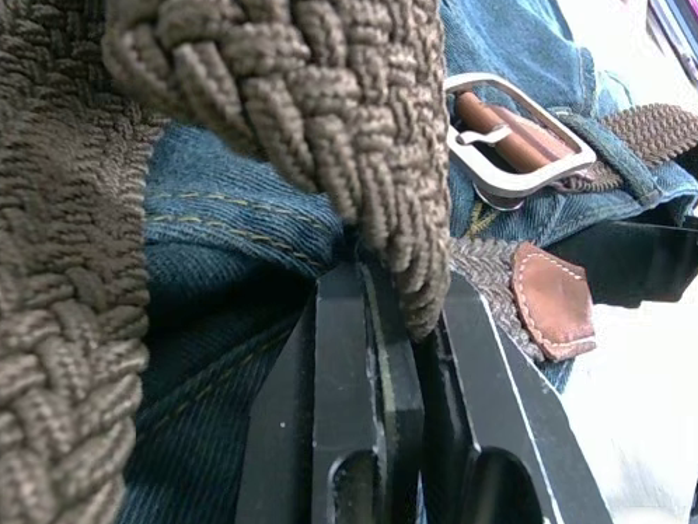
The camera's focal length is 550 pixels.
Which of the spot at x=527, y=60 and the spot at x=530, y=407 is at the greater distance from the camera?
The spot at x=527, y=60

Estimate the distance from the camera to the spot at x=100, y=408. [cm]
6.1cm

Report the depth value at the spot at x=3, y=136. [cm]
7.6cm

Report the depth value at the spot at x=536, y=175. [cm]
14.8cm

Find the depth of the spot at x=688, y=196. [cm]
19.4cm

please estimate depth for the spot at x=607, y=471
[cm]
16.8cm

